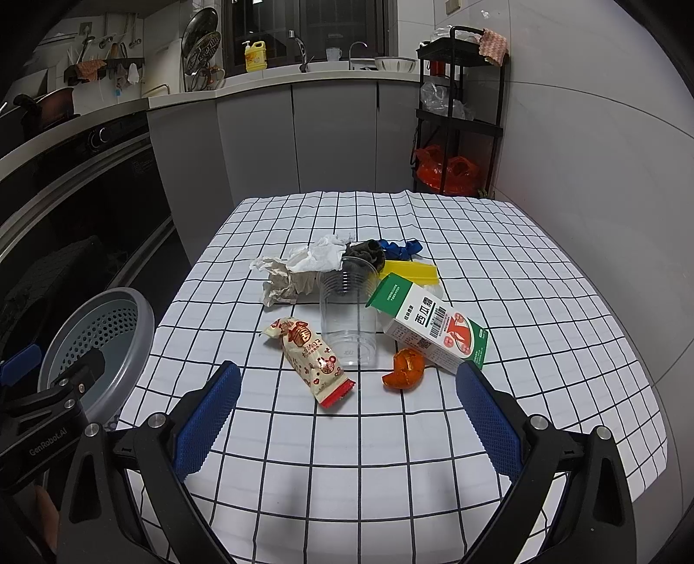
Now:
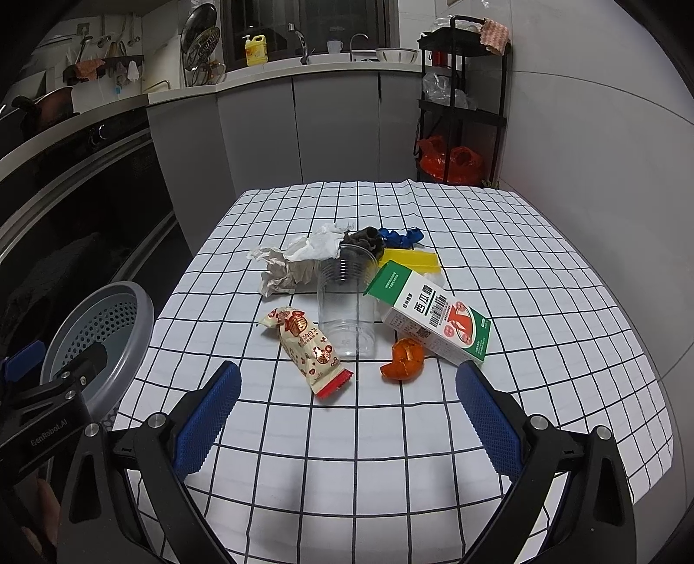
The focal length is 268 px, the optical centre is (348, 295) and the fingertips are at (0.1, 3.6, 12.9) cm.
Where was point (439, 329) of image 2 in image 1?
[439, 339]
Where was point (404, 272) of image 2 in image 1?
[405, 284]
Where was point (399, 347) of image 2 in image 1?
[400, 357]
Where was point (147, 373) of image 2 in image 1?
[148, 381]
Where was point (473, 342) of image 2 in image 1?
[472, 351]
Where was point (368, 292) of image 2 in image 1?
[370, 304]
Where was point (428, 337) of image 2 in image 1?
[428, 347]
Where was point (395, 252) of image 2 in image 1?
[396, 264]
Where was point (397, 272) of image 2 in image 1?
[398, 285]
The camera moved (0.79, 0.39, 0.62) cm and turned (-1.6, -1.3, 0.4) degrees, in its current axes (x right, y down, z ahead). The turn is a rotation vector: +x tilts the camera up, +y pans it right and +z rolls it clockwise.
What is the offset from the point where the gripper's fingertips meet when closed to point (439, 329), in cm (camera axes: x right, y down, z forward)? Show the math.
In image 1: (439, 339)
Lens distortion: small
Without the rotation = (439, 339) rotated by (1.6, 1.3, -0.4) degrees = (446, 331)
Parallax in x = 446 - 439 = 7 px, too small to triangulate
Depth by eye ≈ 21.9 cm
Right of the camera ≈ 7.7 cm
Down from the camera ≈ 2.8 cm
Offset = (right, down, depth) - fingertips = (7.7, 2.8, 21.9) - (0.1, 3.6, 12.9) = (7.6, -0.8, 9.0) cm
Between the fingers? no
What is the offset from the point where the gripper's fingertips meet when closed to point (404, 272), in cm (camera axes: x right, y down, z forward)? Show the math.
In image 1: (405, 284)
Lens distortion: small
Without the rotation = (405, 284) rotated by (1.6, 1.3, -0.4) degrees = (411, 276)
Parallax in x = 411 - 404 = 7 px, too small to triangulate
Depth by eye ≈ 24.7 cm
Right of the camera = (x - centre x) * depth / focal length = (404 - 348) * 24.7 / 268 = 5.2 cm
Down from the camera = (y - centre y) * depth / focal length = (272 - 295) * 24.7 / 268 = -2.1 cm
Offset = (right, down, depth) - fingertips = (5.2, -2.1, 24.7) - (0.1, 3.6, 12.9) = (5.1, -5.7, 11.8) cm
Between the fingers? no
